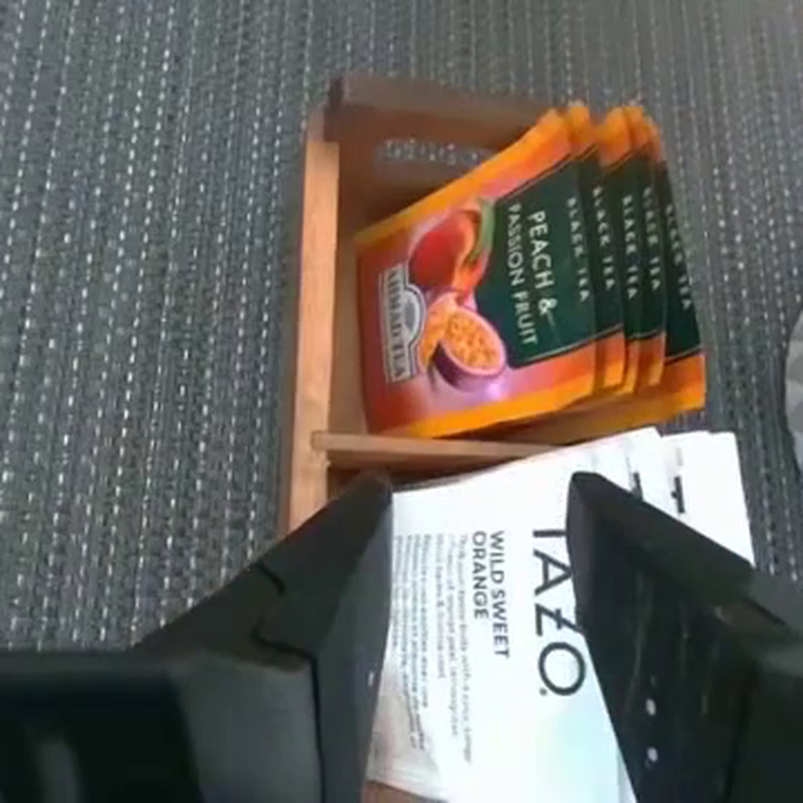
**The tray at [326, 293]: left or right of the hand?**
My answer: left.

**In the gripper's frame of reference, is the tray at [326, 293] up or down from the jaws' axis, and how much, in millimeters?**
The gripper should go 21 mm up.

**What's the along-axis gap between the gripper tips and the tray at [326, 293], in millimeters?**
Around 68 mm forward.

